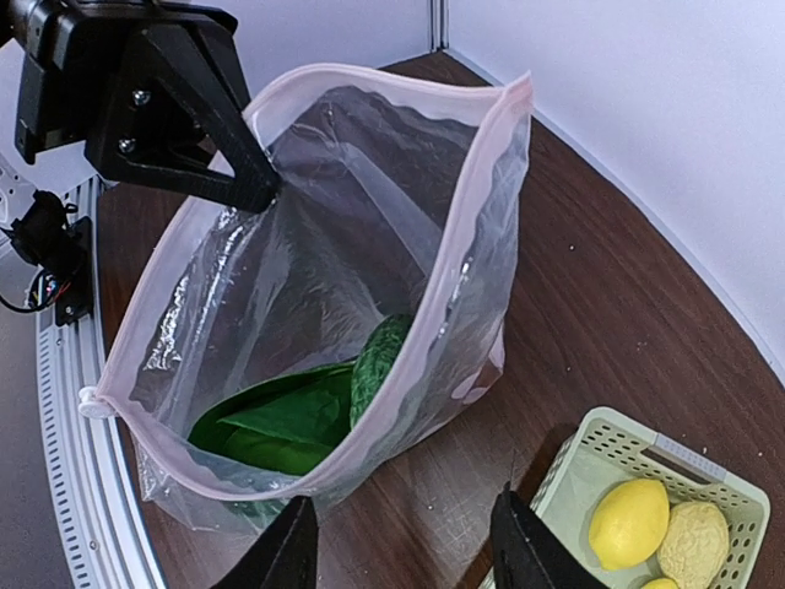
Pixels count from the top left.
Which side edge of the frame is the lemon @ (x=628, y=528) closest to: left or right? right
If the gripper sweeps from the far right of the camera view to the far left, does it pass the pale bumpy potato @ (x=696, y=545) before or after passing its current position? before
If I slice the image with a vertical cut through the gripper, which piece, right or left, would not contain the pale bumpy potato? left
